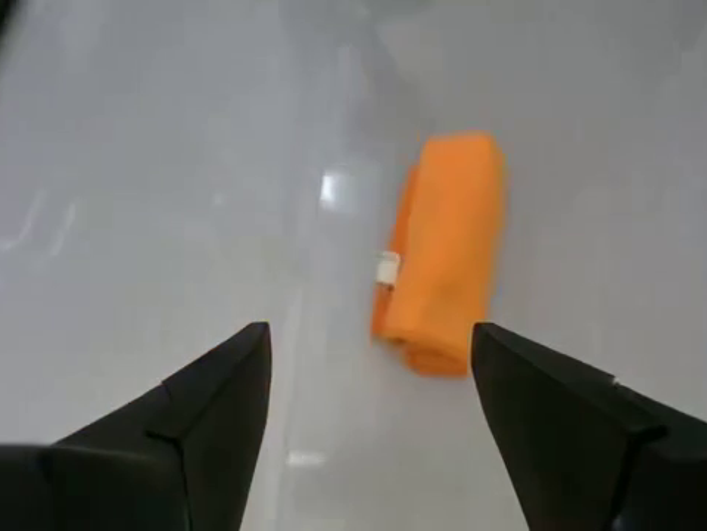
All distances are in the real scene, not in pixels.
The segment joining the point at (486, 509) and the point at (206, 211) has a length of 0.27 m.
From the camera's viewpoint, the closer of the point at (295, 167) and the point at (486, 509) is the point at (486, 509).
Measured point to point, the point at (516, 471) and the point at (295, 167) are 0.30 m apart.
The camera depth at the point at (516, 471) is 0.09 m.
